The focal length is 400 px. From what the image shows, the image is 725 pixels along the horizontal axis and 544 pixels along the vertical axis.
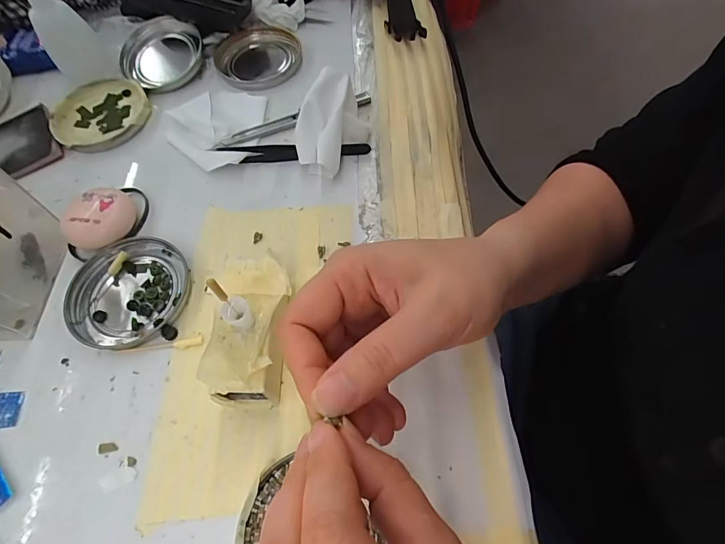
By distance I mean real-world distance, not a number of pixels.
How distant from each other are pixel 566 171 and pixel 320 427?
28.2 centimetres

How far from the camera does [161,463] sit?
0.22m

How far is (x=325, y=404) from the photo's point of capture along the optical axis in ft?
0.49

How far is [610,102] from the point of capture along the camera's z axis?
136.0 cm

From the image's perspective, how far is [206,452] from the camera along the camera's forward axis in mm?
226

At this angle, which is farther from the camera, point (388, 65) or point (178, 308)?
point (388, 65)

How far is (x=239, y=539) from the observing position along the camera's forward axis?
196 mm

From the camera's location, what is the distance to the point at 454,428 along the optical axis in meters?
0.22

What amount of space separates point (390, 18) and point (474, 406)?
0.34m

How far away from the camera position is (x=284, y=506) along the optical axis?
12.6 cm

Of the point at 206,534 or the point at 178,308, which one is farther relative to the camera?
the point at 178,308

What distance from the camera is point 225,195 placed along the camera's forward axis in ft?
1.01

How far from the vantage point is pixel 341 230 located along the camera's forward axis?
0.29 m

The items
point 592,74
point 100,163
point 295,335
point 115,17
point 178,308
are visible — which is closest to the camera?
point 295,335

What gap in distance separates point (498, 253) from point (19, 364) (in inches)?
11.71

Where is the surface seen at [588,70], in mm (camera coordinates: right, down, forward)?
(762, -677, 1366)

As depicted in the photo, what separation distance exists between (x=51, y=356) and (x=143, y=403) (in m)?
0.07

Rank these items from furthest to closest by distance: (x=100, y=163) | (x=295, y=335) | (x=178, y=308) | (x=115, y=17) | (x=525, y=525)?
(x=115, y=17) > (x=100, y=163) > (x=178, y=308) > (x=525, y=525) > (x=295, y=335)

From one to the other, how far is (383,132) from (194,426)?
248 millimetres

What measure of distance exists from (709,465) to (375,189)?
0.24 meters

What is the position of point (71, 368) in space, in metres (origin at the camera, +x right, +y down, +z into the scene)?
(-0.182, 0.060, 0.253)

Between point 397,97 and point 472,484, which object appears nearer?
point 472,484

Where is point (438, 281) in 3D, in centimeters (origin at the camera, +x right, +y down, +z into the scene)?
(3.2, 0.4, 16.8)
